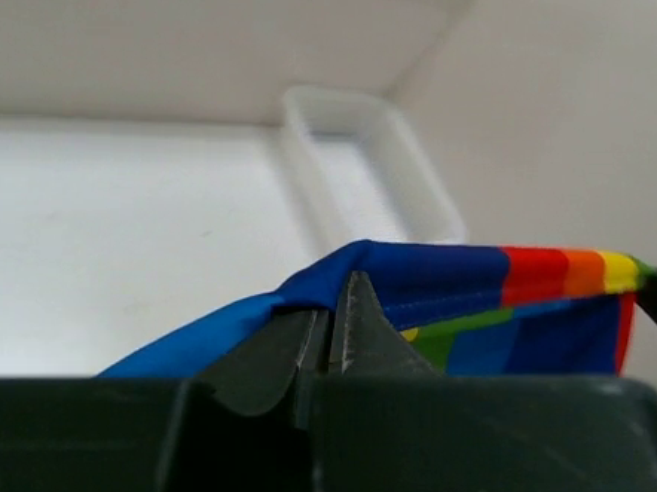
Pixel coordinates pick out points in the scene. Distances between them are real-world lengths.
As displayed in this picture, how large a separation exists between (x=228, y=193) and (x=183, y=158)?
86 millimetres

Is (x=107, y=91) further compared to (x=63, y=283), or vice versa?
(x=107, y=91)

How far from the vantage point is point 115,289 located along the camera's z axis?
731 millimetres

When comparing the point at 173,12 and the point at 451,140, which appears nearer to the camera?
the point at 173,12

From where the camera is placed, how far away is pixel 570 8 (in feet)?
2.810

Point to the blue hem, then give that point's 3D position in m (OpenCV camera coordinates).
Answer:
(387, 271), at (0.017, 0.007, 0.165)

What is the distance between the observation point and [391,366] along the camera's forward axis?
3.32 inches

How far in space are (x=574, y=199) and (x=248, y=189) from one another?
51.3cm

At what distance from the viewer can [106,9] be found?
2.329ft

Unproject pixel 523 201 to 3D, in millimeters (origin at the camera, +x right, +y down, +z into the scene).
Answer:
(329, -75, 964)

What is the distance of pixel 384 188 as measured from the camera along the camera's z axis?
110.3cm

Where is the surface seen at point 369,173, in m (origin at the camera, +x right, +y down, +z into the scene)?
(0.078, -0.139, 1.103)

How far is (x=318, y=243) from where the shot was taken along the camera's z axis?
948 millimetres

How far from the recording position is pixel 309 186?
99.3 cm

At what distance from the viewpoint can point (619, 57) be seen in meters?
0.811

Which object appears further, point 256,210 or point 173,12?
point 256,210

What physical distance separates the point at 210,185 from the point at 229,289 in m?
0.177

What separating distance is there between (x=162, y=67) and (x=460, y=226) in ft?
1.835
